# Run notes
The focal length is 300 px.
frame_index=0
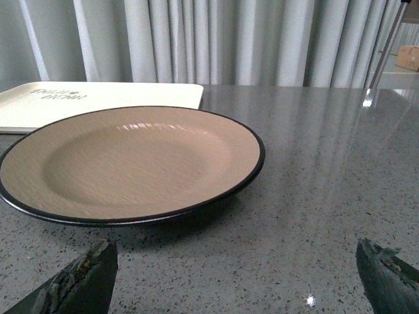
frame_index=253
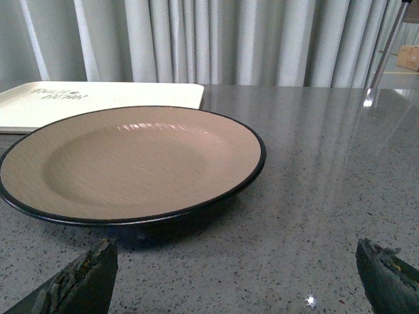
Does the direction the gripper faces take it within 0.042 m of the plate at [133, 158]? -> No.
